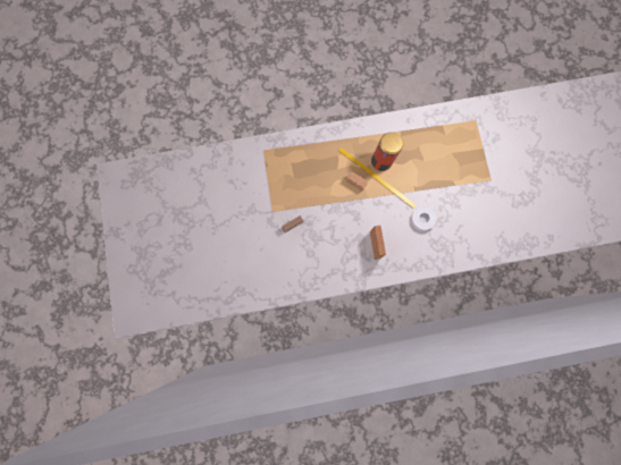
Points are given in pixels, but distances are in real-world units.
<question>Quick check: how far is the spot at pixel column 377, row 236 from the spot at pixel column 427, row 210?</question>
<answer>19.2 centimeters</answer>
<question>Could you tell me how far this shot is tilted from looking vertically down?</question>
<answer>14 degrees</answer>
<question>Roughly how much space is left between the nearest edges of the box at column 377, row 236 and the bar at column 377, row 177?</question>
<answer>12.8 centimeters</answer>
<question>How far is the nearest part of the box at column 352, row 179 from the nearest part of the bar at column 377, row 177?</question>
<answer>3.4 centimeters</answer>
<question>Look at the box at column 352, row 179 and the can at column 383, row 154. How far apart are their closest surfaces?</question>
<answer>5.8 centimeters</answer>
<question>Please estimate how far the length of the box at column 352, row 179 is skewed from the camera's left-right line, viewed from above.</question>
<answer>33 degrees</answer>
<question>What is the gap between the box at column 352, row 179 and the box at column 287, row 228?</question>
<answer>17.9 centimeters</answer>
